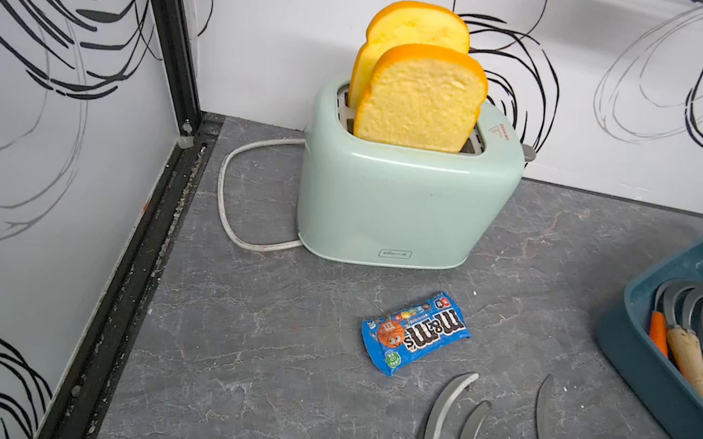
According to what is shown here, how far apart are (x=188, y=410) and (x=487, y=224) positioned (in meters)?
0.36

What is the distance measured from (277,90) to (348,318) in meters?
0.36

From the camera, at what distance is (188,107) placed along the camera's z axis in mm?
569

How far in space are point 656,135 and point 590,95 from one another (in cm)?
14.7

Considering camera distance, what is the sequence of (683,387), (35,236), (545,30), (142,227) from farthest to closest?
(545,30)
(142,227)
(683,387)
(35,236)

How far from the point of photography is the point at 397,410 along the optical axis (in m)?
0.35

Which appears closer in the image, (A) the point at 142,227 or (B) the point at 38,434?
(B) the point at 38,434

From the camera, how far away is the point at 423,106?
31.7 cm

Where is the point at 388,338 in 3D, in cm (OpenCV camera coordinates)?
(4.0, 12.2, 38.1)

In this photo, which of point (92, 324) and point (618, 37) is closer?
point (92, 324)

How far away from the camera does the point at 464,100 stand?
31.5cm

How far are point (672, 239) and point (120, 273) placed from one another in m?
0.84

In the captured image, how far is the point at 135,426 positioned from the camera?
296 mm

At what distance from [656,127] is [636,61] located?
5.01 inches

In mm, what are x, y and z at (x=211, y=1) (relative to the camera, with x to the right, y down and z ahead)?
(-188, -270, 515)

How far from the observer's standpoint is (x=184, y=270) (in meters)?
0.40

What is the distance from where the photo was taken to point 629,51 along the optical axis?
0.54m

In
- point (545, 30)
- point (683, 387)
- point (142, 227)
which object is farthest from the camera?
point (545, 30)

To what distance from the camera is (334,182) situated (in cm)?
34.8

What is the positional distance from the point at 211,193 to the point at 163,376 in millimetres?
224

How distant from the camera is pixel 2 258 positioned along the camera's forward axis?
276mm

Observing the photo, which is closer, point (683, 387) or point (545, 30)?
point (683, 387)

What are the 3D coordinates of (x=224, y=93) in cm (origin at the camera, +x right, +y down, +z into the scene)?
(-20.1, -18.3, 59.1)
